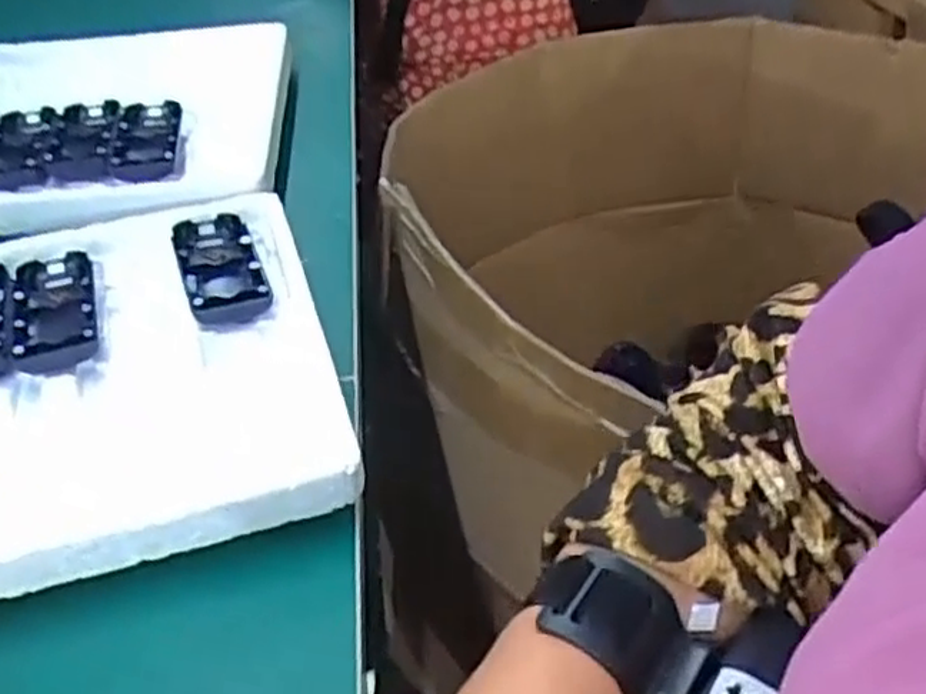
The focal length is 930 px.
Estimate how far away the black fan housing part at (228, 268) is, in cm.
53.8
